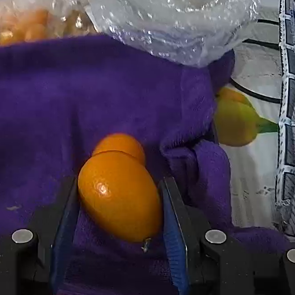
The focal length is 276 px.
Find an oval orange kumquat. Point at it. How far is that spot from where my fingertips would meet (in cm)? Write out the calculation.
Where the fingertips would meet: pixel (121, 190), depth ~ 12.9 cm
Oval orange kumquat: pixel (120, 195), depth ~ 10.2 cm
Forward = object depth - fingertip depth = 10.2 - 12.9 = -2.7 cm
Right of the fingertips ~ 0.0 cm
Down from the fingertips ~ -0.6 cm
Distance = sqrt(forward**2 + right**2 + down**2) = sqrt((-2.7)**2 + 0.0**2 + (-0.6)**2) = 2.8 cm
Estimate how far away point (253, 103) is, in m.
0.21
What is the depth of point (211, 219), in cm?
11.3
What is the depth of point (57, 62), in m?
0.26
